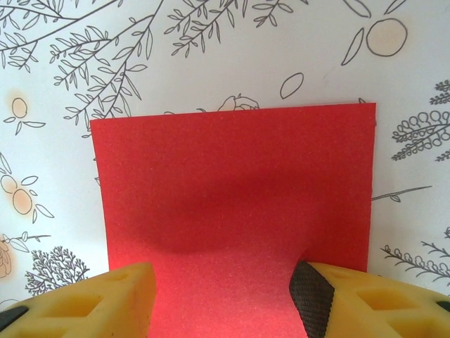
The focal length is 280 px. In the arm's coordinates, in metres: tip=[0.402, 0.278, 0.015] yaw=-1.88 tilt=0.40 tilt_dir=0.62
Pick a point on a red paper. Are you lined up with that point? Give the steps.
Red paper: pixel (218, 197)
Where the gripper would land: (232, 269)
Gap right in the image ≈ -0.004 m
Gap up in the image ≈ 0.026 m
Image right, in the arm's axes = (cos(yaw), sin(yaw)) = (cos(-1.88), sin(-1.88)) = (-0.304, -0.953)
Image up, in the arm's axes = (-sin(yaw), cos(yaw)) = (0.953, -0.304)
Move = gap right × image right + gap up × image up = -0.004 × (-0.304, -0.953) + 0.026 × (0.953, -0.304) = (0.026, -0.004) m
New position = tip + move = (0.402, 0.278) + (0.026, -0.004) = (0.428, 0.274) m
Distance to move = √(0.026² + (-0.004)²) = 0.026 m
Lined up (within 0.02 m)? 0.026 ≥ 0.02, so no
